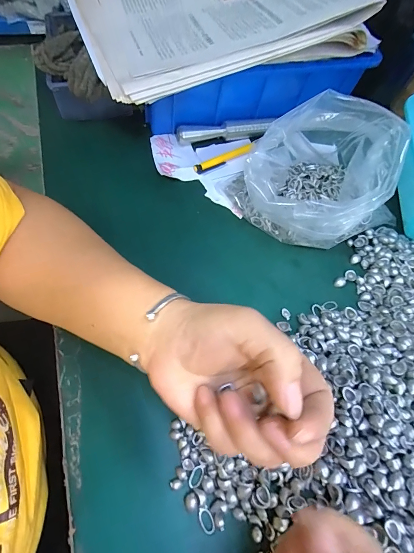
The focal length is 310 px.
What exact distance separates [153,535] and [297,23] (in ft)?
1.490

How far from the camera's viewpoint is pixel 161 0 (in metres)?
0.327

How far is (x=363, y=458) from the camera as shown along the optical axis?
0.250 metres

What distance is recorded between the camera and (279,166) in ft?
1.083

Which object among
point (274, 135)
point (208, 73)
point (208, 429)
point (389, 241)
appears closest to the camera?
point (208, 429)

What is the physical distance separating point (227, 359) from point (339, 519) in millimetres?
109

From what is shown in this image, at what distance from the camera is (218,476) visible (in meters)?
0.249

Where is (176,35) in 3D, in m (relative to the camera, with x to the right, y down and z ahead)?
(-0.032, -0.246, 0.307)

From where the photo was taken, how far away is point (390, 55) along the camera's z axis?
16.76 inches

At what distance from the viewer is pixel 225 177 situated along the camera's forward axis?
371 mm

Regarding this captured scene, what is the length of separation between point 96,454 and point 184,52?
36.4 centimetres

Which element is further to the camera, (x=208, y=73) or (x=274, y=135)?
(x=274, y=135)

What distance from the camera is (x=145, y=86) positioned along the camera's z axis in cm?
27.6

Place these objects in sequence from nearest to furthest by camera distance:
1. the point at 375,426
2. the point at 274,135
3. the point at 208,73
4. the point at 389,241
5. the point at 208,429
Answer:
the point at 208,429 → the point at 375,426 → the point at 208,73 → the point at 274,135 → the point at 389,241

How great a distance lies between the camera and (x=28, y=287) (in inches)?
8.82

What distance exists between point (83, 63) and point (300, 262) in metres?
0.313

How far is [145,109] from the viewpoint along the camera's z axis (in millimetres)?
352

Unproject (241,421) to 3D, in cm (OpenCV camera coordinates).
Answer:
(1.8, 7.6, 17.0)

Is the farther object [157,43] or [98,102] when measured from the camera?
[98,102]

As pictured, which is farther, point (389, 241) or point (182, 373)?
point (389, 241)

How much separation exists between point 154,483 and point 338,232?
0.850 ft

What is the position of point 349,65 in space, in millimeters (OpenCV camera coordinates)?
(162, -241, 355)

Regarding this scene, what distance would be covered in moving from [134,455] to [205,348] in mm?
139
